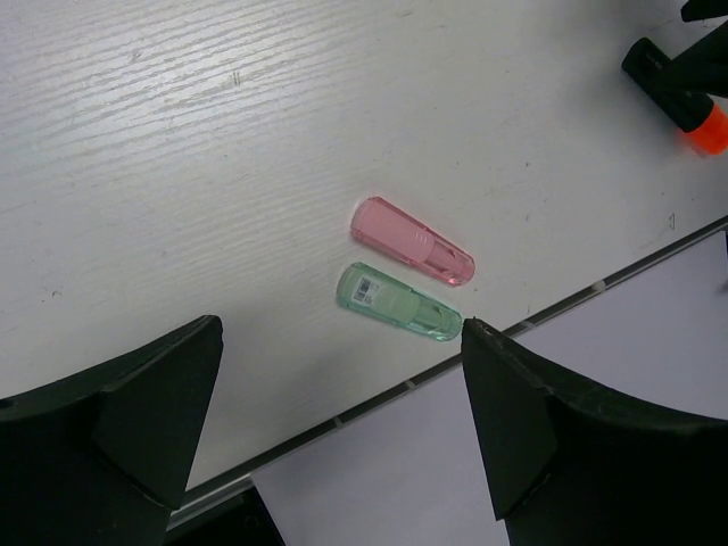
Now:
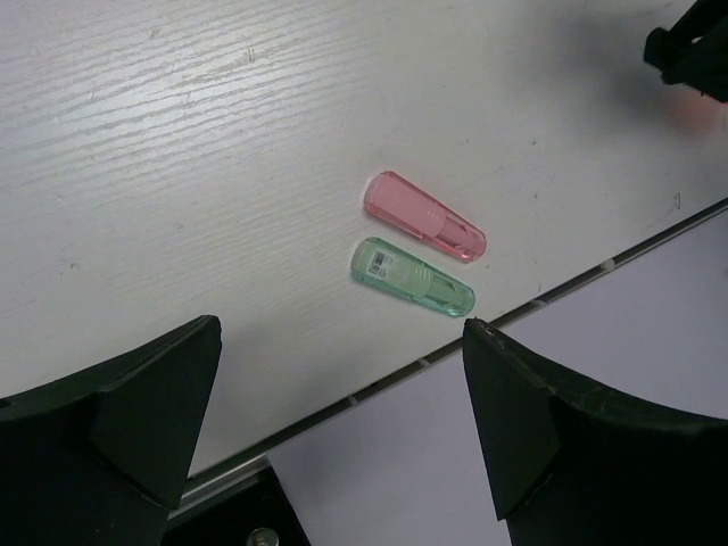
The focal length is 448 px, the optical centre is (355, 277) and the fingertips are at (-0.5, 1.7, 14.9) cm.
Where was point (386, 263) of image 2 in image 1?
[371, 290]
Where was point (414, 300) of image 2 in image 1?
[400, 325]
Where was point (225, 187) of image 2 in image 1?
[209, 213]
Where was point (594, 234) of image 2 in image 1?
[586, 256]
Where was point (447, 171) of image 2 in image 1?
[437, 195]
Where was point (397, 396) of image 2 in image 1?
[385, 415]
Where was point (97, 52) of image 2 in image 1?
[76, 77]
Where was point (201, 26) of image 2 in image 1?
[185, 49]
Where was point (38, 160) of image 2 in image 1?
[17, 188]
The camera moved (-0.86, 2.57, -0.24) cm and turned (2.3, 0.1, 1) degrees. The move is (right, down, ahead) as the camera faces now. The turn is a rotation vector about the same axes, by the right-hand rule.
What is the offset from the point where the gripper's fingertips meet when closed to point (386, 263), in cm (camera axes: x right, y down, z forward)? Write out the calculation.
Match in image 1: (371, 290)
Lens distortion: small
With the camera's turn undone = (371, 290) rotated by (-2.3, -0.1, -1) degrees = (371, 308)
Disparity in y = 308 - 263 = 45 px
Pixels from centre = 308 - 277 = 31 px
Depth = (focal length * move down - pixels from centre * move ahead) / disparity = (448 * 2.57 - 31 * (-0.24)) / 45 = (1151.36 - (-7.44)) / 45 = 1158.8 / 45 = 25.8 cm
Right of the camera = (x - centre x) * depth / focal length = (386 - 355) * 25.8 / 448 = 1.8 cm
Down from the camera = (y - centre y) * depth / focal length = (263 - 277) * 25.8 / 448 = -0.8 cm
From the fingertips = (right, down, depth) - fingertips = (1.8, -0.8, 25.8) - (-0.5, 1.7, 14.9) = (2.3, -2.5, 10.9) cm
Is that point where the fingertips would close? no
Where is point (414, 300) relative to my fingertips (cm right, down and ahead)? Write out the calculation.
Match in image 1: (400, 325)
Lens distortion: small
With the camera's turn undone = (400, 325) rotated by (-2.3, -0.1, -1) degrees = (400, 342)
Disparity in y = 342 - 300 = 42 px
Pixels from centre = 342 - 277 = 65 px
Depth = (focal length * move down - pixels from centre * move ahead) / disparity = (448 * 2.57 - 65 * (-0.24)) / 42 = (1151.36 - (-15.6)) / 42 = 1166.96 / 42 = 27.8 cm
Right of the camera = (x - centre x) * depth / focal length = (414 - 355) * 27.8 / 448 = 3.7 cm
Down from the camera = (y - centre y) * depth / focal length = (300 - 277) * 27.8 / 448 = 1.4 cm
From the fingertips = (right, down, depth) - fingertips = (3.7, 1.4, 27.8) - (-0.5, 1.7, 14.9) = (4.2, -0.3, 12.9) cm
Is that point where the fingertips would close? no
